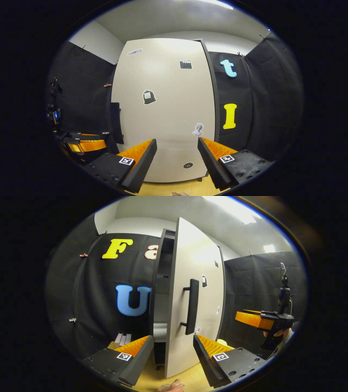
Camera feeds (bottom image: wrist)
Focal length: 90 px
the spot at (125, 318) depth (from camera):
66 cm
the spot at (222, 282) depth (from camera):
41 cm
the spot at (235, 243) depth (from camera):
153 cm
the spot at (133, 348) depth (from camera):
9 cm
the spot at (164, 277) depth (from camera):
64 cm
